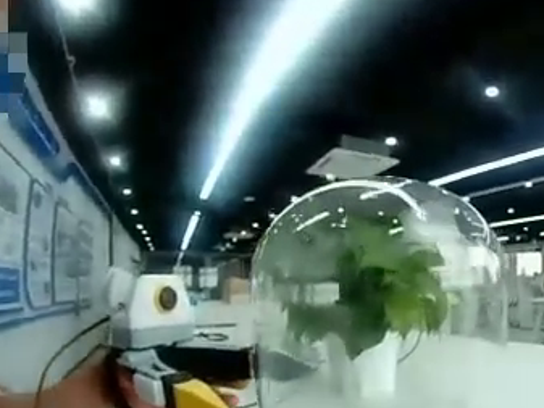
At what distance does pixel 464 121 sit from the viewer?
314.3 centimetres

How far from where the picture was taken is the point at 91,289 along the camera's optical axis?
430.2 centimetres

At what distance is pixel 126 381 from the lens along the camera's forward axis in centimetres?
24.6

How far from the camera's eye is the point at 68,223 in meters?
3.66

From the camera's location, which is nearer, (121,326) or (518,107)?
(121,326)

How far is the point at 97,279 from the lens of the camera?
4619mm

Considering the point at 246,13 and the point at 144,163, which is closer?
the point at 246,13

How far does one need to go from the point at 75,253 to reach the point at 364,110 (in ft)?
12.38

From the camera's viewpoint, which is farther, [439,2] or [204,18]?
[204,18]

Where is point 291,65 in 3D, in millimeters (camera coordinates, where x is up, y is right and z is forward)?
(1222, 106, 2835)

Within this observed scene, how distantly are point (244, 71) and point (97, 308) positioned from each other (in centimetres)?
379.2

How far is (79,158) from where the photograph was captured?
3.97m

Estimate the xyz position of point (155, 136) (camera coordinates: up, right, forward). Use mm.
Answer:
(853, -1424, 3934)

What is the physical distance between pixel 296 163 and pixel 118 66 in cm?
262.1

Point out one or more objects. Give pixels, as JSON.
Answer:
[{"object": "potted plant", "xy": [370, 305]}]

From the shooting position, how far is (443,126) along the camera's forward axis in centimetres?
332.2

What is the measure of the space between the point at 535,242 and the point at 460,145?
2.20 m

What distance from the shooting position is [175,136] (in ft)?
12.98
